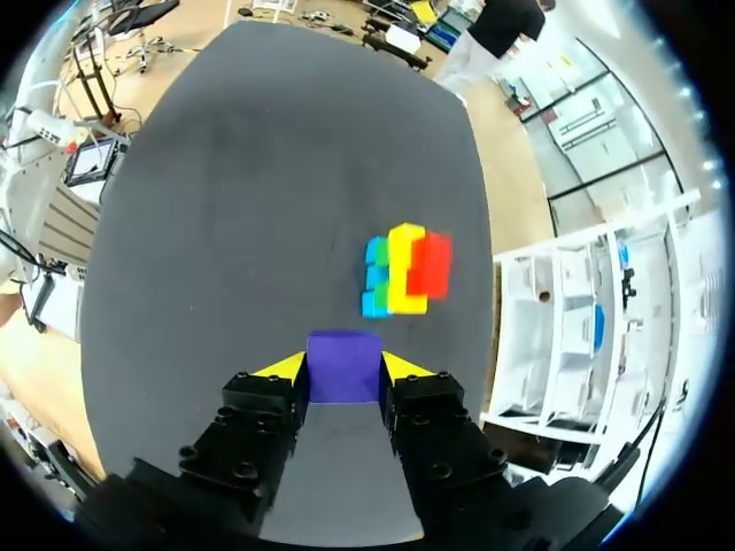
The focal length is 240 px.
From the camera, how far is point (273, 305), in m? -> ~0.266 metres
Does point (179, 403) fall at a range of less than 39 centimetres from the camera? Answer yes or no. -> Yes
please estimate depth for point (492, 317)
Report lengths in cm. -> ~40.8 centimetres
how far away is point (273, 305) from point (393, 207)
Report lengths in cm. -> ~22.1 centimetres
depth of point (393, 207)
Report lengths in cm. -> ~35.4 centimetres
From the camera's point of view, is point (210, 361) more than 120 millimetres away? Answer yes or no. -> Yes
